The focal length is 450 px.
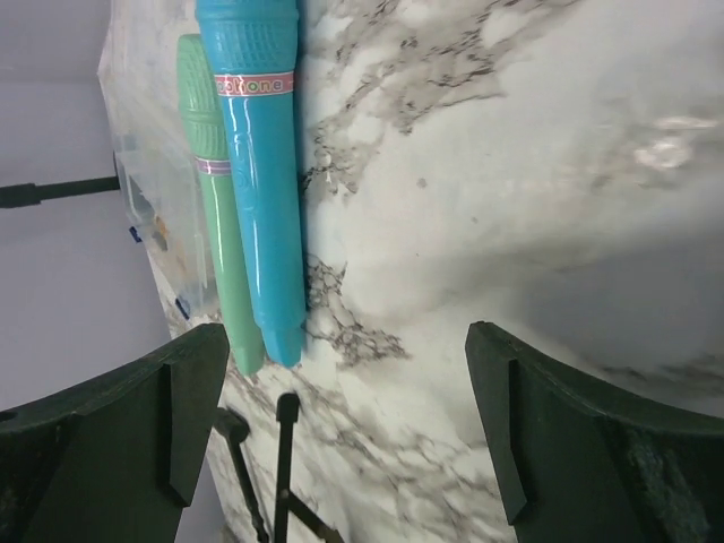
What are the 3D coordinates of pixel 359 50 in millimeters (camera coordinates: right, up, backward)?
(-2, 92, -183)

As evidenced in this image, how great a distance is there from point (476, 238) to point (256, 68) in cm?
12.3

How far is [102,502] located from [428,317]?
0.451 feet

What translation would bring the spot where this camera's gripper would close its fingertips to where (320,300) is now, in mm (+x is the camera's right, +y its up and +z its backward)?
(-20, 4, -114)

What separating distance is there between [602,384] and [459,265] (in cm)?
8.5

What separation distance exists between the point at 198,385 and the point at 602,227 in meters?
0.120

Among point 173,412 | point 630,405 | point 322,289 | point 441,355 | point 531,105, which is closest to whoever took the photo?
point 630,405

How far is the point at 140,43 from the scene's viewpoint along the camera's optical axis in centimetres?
41.5

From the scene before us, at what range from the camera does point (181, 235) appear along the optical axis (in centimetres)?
39.2

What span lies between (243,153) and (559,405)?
0.606 ft

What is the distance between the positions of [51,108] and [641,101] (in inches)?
29.52

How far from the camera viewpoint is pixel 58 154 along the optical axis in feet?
2.043

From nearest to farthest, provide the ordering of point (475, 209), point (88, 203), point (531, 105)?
point (531, 105) < point (475, 209) < point (88, 203)

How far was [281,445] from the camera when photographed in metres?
0.315

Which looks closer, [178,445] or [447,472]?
[178,445]

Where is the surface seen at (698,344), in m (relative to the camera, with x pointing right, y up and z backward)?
(0.085, -0.018, -0.112)

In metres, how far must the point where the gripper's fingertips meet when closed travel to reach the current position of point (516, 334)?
0.060

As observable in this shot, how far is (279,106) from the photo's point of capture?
0.209 metres

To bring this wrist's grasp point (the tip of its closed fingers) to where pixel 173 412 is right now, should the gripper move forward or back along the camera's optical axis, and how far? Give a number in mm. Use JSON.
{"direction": "back", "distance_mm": 44}

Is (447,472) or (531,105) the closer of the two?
(531,105)

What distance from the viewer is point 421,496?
0.759 feet

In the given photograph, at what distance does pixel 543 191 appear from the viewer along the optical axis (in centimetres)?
13.5

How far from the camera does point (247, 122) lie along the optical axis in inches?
8.17

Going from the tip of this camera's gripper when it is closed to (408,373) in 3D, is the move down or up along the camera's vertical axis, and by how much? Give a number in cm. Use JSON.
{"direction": "down", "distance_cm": 2.8}

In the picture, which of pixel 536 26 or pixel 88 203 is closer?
pixel 536 26

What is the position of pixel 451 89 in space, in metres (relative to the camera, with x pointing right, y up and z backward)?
(0.030, 0.063, -0.151)

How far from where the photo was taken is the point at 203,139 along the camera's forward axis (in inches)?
9.51
